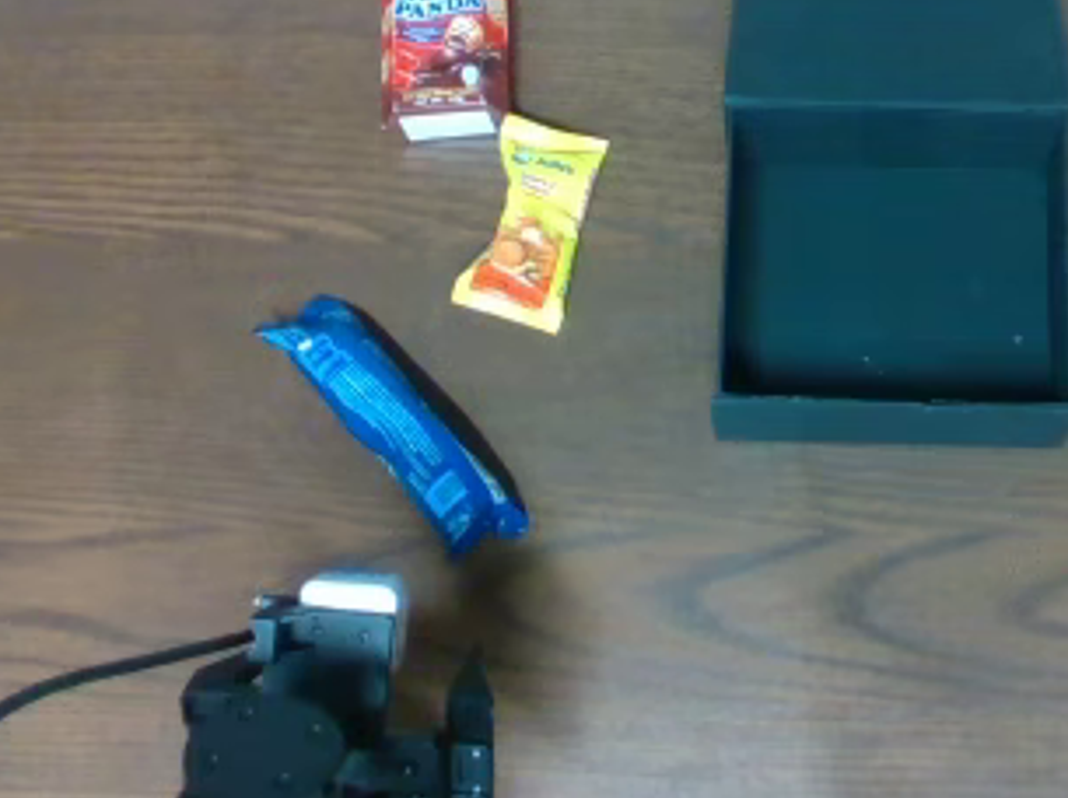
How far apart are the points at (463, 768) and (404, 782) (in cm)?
3.1
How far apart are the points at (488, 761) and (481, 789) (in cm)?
1.8
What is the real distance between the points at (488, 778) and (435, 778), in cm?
3.2
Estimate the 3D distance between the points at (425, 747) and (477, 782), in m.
0.046
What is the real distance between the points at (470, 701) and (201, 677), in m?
0.120
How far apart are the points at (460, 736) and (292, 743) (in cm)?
13.7
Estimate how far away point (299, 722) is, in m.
0.603
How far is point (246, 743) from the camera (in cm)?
59.0
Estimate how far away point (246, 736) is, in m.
0.593
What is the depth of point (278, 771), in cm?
58.0
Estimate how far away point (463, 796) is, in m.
0.729
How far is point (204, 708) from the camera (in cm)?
71.4
